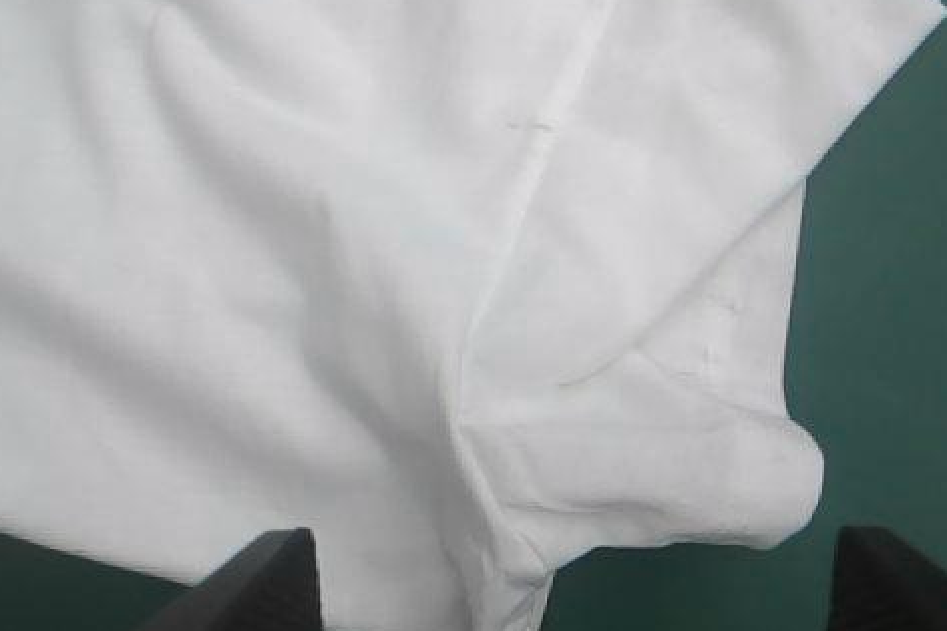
how far ahead of the gripper tips is the T-shirt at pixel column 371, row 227 along its axis
Report lengths in inches. Roughly is fine. Answer in JSON. Answer: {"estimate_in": 6}
Tell me the sideways distance I'd have to cover to line up with the T-shirt. Report lengths in inches. Roughly is fine. Answer in JSON. Positive means right. Answer: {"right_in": -2}
